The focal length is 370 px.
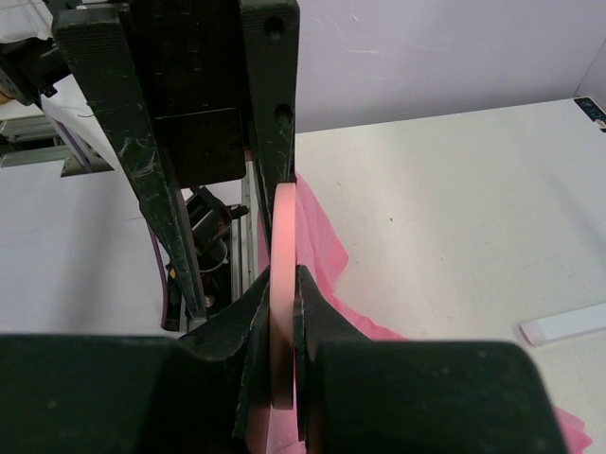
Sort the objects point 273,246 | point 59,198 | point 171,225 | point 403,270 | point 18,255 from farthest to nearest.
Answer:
point 59,198
point 18,255
point 403,270
point 171,225
point 273,246

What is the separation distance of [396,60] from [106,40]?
26.76 inches

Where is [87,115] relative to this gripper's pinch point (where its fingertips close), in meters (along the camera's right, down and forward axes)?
(-0.243, -0.152, 0.275)

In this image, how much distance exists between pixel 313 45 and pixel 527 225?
48.0cm

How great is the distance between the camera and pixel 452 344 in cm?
3.4

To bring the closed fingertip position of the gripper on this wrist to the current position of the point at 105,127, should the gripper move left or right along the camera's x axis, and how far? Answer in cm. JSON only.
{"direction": "left", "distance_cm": 6.9}

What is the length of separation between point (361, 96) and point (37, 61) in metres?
0.550

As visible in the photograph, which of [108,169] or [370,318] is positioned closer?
[370,318]

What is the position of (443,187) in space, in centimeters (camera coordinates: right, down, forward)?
(25.1, -8.0, 66.2)

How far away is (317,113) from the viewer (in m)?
0.782

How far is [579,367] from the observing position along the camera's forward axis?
1.535 feet

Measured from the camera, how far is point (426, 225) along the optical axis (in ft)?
2.021

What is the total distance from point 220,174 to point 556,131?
77.2 centimetres

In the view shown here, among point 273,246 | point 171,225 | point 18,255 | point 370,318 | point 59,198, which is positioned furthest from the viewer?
point 59,198

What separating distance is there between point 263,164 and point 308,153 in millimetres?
596

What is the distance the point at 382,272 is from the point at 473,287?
5.29 inches

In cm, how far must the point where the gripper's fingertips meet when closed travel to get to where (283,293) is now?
5.1

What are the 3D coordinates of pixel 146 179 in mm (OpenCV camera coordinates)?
(-64, -22, 150)

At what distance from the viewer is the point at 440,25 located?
0.658 meters

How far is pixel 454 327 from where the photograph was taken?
0.510 m

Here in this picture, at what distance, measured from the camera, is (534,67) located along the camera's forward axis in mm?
746

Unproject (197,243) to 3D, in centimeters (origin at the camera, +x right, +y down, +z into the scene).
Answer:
(-13.9, 1.4, 48.8)

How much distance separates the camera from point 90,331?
54.8 centimetres

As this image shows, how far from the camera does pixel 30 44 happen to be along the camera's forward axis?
0.397m

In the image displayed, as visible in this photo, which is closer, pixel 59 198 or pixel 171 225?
pixel 171 225

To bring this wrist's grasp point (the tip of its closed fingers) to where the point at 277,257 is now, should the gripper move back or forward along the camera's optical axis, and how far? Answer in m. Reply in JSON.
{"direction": "back", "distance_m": 0.047}

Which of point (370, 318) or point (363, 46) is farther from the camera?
point (363, 46)
